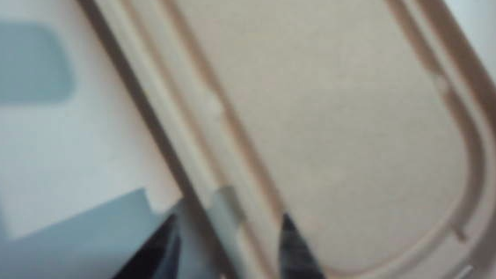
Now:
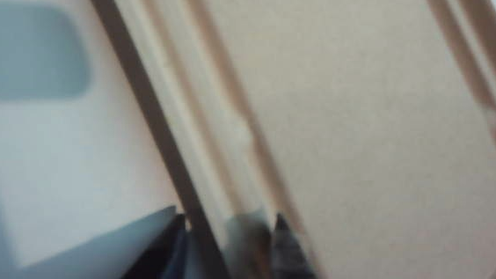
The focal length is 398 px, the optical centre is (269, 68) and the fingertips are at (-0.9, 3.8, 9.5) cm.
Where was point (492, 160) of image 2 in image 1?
[443, 120]
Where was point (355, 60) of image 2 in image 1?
[312, 36]
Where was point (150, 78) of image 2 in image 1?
[130, 62]
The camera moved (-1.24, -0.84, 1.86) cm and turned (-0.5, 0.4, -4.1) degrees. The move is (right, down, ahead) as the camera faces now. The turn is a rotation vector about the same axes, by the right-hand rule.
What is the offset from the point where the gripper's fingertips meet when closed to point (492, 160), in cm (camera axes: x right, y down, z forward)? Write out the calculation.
Same point in image 1: (443, 120)
Lens distortion: small
Corrected for the turn = (443, 120) rotated by (0.5, -0.4, 4.1) degrees = (435, 128)
Disparity in x = 435 - 492 = -57 px
Pixels from centre = 435 - 269 = 166 px
Depth = (focal length * move right - pixels from centre * move ahead) / disparity = (398 * (-1.24) - 166 * 1.86) / (-57) = (-493.52 - 308.76) / (-57) = -802.28 / (-57) = 14.1 cm
Right of the camera = (x - centre x) * depth / focal length = (492 - 269) * 14.1 / 398 = 7.9 cm
Down from the camera = (y - centre y) * depth / focal length = (160 - 68) * 14.1 / 398 = 3.3 cm
From the fingertips = (right, down, depth) - fingertips = (7.9, 3.3, 14.1) - (-0.9, 3.8, 9.5) = (8.8, -0.5, 4.6) cm
Between the fingers? no
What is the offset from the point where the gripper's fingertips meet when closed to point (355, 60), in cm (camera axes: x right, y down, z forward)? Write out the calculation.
Same point in image 1: (312, 36)
Lens distortion: small
Corrected for the turn = (312, 36) rotated by (0.5, -0.4, 4.1) degrees = (312, 36)
Disparity in x = 312 - 355 = -43 px
Pixels from centre = 312 - 269 = 43 px
Depth = (focal length * move right - pixels from centre * move ahead) / disparity = (398 * (-1.24) - 43 * 1.86) / (-43) = (-493.52 - 79.98) / (-43) = -573.5 / (-43) = 13.3 cm
Right of the camera = (x - centre x) * depth / focal length = (355 - 269) * 13.3 / 398 = 2.9 cm
Down from the camera = (y - centre y) * depth / focal length = (60 - 68) * 13.3 / 398 = -0.3 cm
From the fingertips = (right, down, depth) - fingertips = (2.9, -0.3, 13.3) - (-0.9, 3.8, 9.5) = (3.8, -4.1, 3.8) cm
Between the fingers? no
